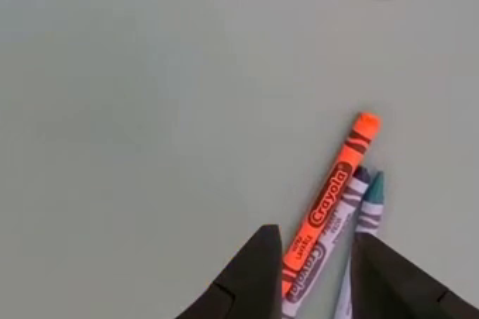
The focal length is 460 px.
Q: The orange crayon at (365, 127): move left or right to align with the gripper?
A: Left
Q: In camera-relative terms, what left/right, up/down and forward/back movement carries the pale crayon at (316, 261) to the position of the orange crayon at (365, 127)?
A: 1.8 centimeters right, 5.6 centimeters up, 1.4 centimeters back
